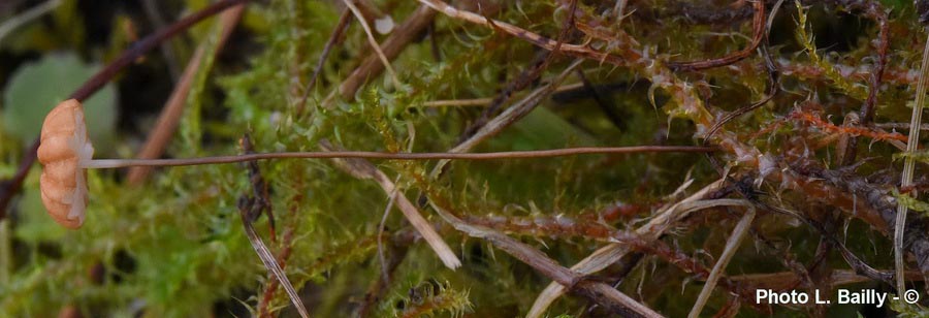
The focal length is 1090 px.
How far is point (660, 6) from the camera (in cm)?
7.4
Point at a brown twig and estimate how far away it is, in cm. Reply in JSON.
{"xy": [401, 203], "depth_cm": 7.4}
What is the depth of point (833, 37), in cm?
8.2
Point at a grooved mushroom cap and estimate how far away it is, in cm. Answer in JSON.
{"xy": [65, 163], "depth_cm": 6.5}
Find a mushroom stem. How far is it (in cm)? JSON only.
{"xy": [401, 156], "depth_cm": 6.8}
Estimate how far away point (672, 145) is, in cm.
7.6
